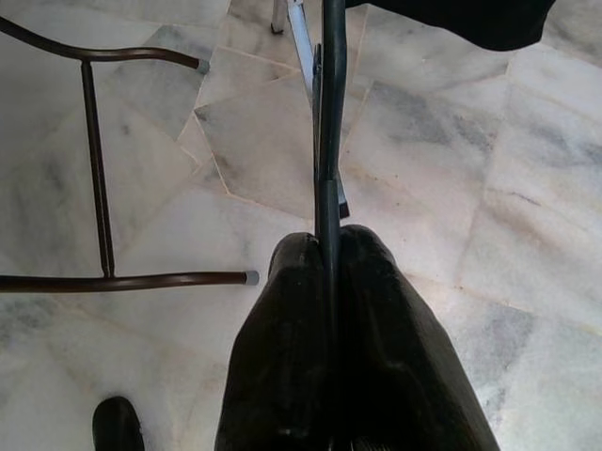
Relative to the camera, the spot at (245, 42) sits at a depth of 0.830 m.
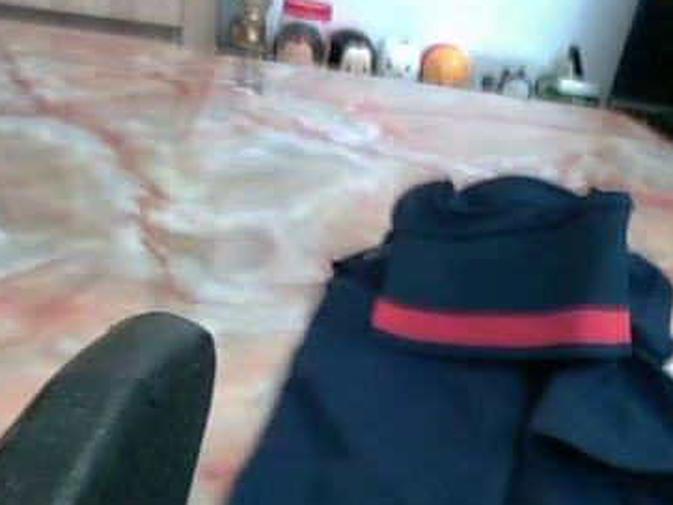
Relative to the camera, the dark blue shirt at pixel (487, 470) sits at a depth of 0.253 m.
